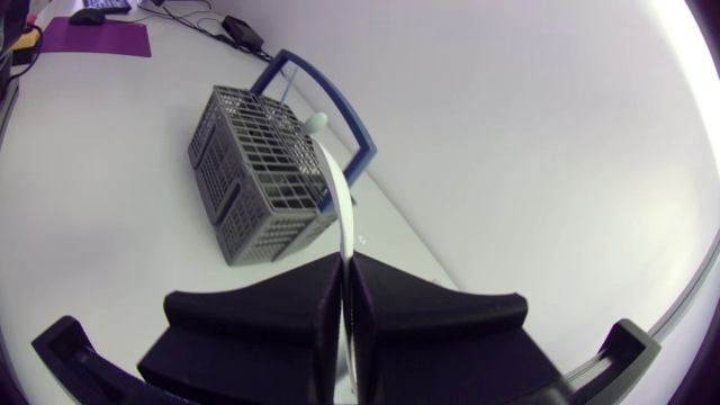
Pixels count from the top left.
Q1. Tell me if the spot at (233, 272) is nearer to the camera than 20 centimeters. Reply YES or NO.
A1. NO

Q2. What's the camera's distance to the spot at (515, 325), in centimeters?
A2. approx. 3.8 centimeters

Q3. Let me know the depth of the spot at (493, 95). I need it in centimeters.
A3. approx. 58.8 centimeters

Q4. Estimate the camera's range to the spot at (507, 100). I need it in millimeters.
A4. approx. 569 millimeters

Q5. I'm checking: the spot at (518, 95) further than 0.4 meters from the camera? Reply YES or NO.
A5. YES

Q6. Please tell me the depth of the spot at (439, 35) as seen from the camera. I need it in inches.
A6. approx. 24.8 inches

